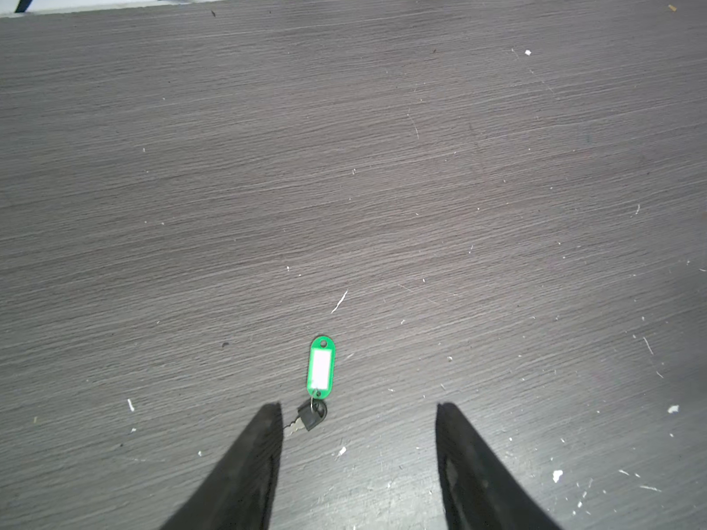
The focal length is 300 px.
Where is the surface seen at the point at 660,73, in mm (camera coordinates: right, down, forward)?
(389, -228, 362)

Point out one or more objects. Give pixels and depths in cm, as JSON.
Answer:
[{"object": "tag", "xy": [321, 367], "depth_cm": 26.0}]

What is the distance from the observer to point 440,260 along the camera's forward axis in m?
0.292

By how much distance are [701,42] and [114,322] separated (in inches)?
29.64

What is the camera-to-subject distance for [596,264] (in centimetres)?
30.7

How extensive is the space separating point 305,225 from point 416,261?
11.2 cm

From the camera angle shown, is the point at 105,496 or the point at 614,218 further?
the point at 614,218

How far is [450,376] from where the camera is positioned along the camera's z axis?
0.899 feet

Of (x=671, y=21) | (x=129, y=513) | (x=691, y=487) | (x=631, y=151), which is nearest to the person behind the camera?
(x=129, y=513)

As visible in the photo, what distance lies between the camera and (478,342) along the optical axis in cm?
28.2

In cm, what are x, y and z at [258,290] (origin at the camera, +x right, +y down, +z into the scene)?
(-8.6, 2.1, 27.1)

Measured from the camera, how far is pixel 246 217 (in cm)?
28.1

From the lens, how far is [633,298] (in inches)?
11.97

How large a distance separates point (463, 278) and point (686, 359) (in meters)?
0.240

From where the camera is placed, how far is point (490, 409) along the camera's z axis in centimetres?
27.3

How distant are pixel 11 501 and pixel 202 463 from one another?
0.135 m

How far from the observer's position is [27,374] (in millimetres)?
244
